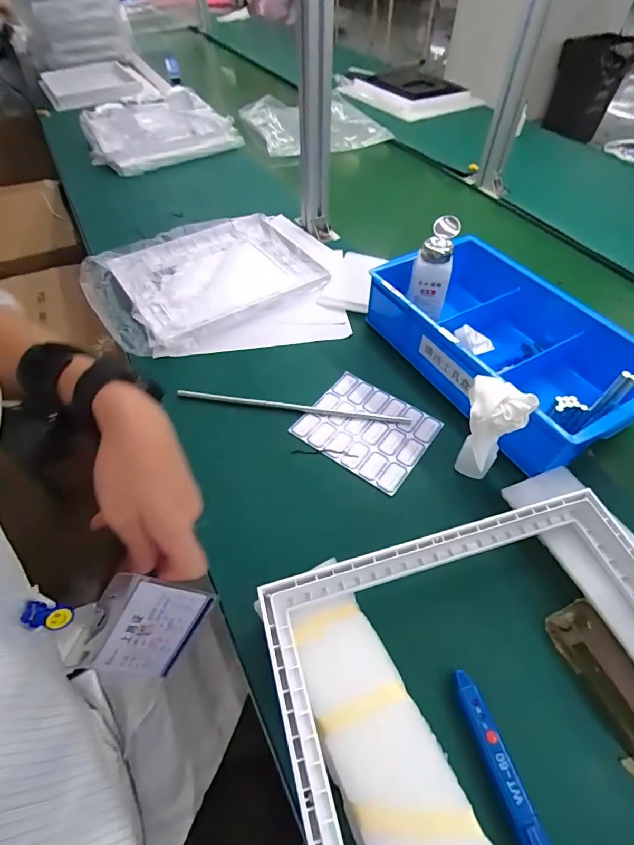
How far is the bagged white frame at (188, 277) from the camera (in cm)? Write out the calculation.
Opposite edges: (101, 321), (305, 252)
Physical size ≈ 37.0 cm
Size in the image = √((305 − 101)² + (321 − 252)²) = 215 px
Focal length ≈ 410 px
Distance from the camera = focal length × physical size / size in the image = 410 × 37.0 / 215 = 70.6 cm
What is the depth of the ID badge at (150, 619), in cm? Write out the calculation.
Opposite edges: (68, 666), (214, 596)
Physical size ≈ 12.8 cm
Size in the image = √((214 − 68)² + (666 − 596)²) = 162 px
Distance from the camera = focal length × physical size / size in the image = 410 × 12.8 / 162 = 32.4 cm
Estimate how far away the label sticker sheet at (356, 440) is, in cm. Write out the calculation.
Opposite edges: (318, 399), (418, 461)
Physical size ≈ 14.9 cm
Size in the image = √((418 − 318)² + (461 − 399)²) = 118 px
Distance from the camera = focal length × physical size / size in the image = 410 × 14.9 / 118 = 51.8 cm
